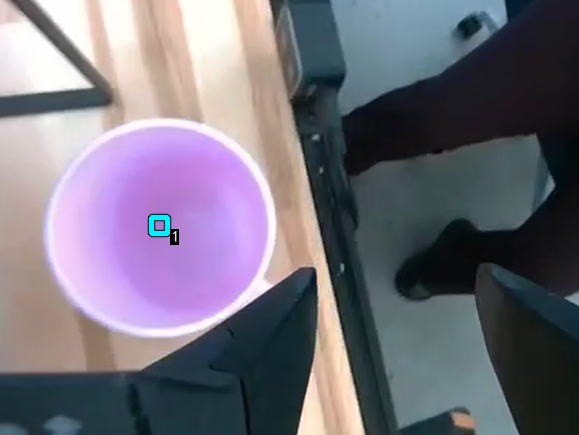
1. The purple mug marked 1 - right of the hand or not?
no
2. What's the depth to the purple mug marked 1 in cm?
Close to 25.1 centimetres.
